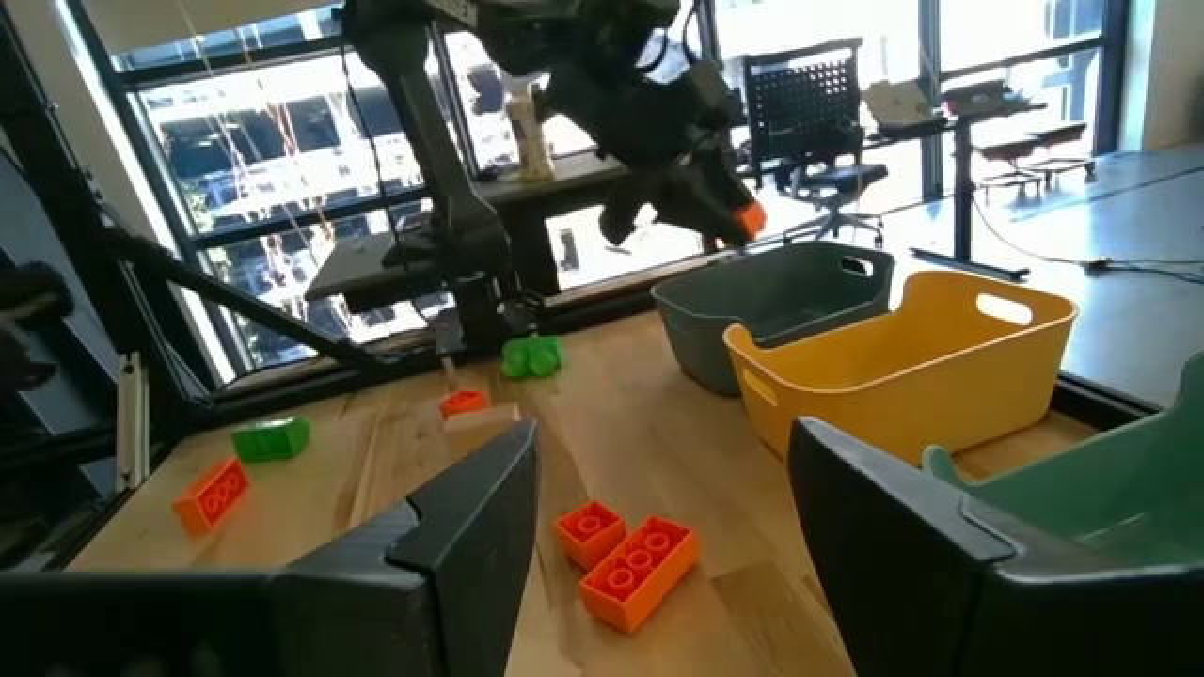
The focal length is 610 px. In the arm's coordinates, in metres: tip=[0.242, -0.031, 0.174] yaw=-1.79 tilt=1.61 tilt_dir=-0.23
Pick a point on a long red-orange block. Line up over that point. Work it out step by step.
Long red-orange block: at (625, 589)
Spot straight below the gripper: below the picture
Offset right in the picture ≈ -0.036 m
Offset up in the picture ≈ 0.159 m
Picture right, in the arm's axes = (cos(yaw), sin(yaw)) = (cos(-1.79), sin(-1.79)) = (-0.217, -0.976)
Picture up, in the arm's axes = (-sin(yaw), cos(yaw)) = (0.976, -0.217)
Move = offset right * picture right + offset up * picture up = -0.036 * (-0.217, -0.976) + 0.159 * (0.976, -0.217) = (0.163, 0.001) m
Target = tip + move = (0.242, -0.031) + (0.163, 0.001) = (0.405, -0.030) m
Length of the move = sqrt(0.163^2 + 0.001^2) = 0.163 m
Lined up before moving (within 0.02 m)? 0.163 >= 0.02, so no
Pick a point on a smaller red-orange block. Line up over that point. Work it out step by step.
Smaller red-orange block: at (591, 529)
Spot straight below the gripper: below the picture
Offset right in the picture ≈ -0.057 m
Offset up in the picture ≈ 0.220 m
Picture right, in the arm's axes = (cos(yaw), sin(yaw)) = (cos(-1.79), sin(-1.79)) = (-0.217, -0.976)
Picture up, in the arm's axes = (-sin(yaw), cos(yaw)) = (0.976, -0.217)
Move = offset right * picture right + offset up * picture up = -0.057 * (-0.217, -0.976) + 0.220 * (0.976, -0.217) = (0.227, 0.008) m
Target = tip + move = (0.242, -0.031) + (0.227, 0.008) = (0.469, -0.023) m
Length of the move = sqrt(0.227^2 + 0.008^2) = 0.227 m
Lined up before moving (within 0.02 m)? 0.227 >= 0.02, so no
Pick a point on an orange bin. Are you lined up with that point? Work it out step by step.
Orange bin: at (934, 375)
Spot straight below the gripper: below the picture
Offset right in the picture ≈ 0.155 m
Offset up in the picture ≈ 0.226 m
Picture right, in the arm's axes = (cos(yaw), sin(yaw)) = (cos(-1.79), sin(-1.79)) = (-0.217, -0.976)
Picture up, in the arm's axes = (-sin(yaw), cos(yaw)) = (0.976, -0.217)
Move = offset right * picture right + offset up * picture up = 0.155 * (-0.217, -0.976) + 0.226 * (0.976, -0.217) = (0.187, -0.200) m
Target = tip + move = (0.242, -0.031) + (0.187, -0.200) = (0.429, -0.231) m
Length of the move = sqrt(0.187^2 + (-0.200)^2) = 0.274 m
Lined up (within 0.02 m)? 0.274 >= 0.02, so no
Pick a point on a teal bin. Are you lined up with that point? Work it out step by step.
Teal bin: at (1110, 495)
Spot straight below the gripper: below the picture
Offset right in the picture ≈ 0.214 m
Offset up in the picture ≈ 0.169 m
Picture right, in the arm's axes = (cos(yaw), sin(yaw)) = (cos(-1.79), sin(-1.79)) = (-0.217, -0.976)
Picture up, in the arm's axes = (-sin(yaw), cos(yaw)) = (0.976, -0.217)
Move = offset right * picture right + offset up * picture up = 0.214 * (-0.217, -0.976) + 0.169 * (0.976, -0.217) = (0.119, -0.246) m
Target = tip + move = (0.242, -0.031) + (0.119, -0.246) = (0.361, -0.277) m
Length of the move = sqrt(0.119^2 + (-0.246)^2) = 0.273 m
Lined up (within 0.02 m)? 0.273 >= 0.02, so no
